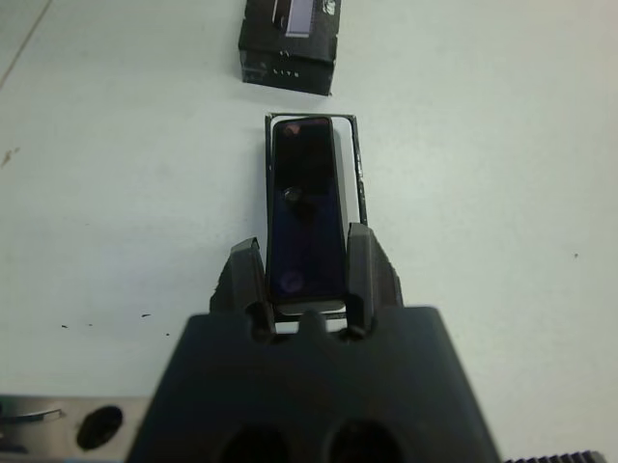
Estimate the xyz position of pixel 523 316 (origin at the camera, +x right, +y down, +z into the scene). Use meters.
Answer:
(0.119, 0.040, 0.165)

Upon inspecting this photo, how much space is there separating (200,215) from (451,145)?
0.161 m

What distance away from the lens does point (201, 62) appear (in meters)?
0.177

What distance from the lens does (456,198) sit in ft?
0.583

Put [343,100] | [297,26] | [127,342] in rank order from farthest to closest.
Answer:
[343,100] → [297,26] → [127,342]

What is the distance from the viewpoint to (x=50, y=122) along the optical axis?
15.7 cm

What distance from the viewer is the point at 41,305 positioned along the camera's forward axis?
0.136 metres

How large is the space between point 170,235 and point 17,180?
0.087 m

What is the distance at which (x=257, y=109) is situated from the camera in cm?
17.5

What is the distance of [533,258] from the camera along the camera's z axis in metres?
0.175

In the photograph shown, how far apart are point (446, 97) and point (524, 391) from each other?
18.7 centimetres

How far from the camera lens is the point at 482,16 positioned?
217 millimetres

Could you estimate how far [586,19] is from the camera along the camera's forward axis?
234 mm

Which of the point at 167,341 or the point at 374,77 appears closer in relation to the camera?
the point at 167,341

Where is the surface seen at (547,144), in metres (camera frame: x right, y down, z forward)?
(0.158, -0.072, 0.196)

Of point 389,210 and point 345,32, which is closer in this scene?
point 389,210

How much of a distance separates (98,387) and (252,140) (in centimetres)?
14.8

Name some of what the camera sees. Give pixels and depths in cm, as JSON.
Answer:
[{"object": "box", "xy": [359, 183], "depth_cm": 14.6}]
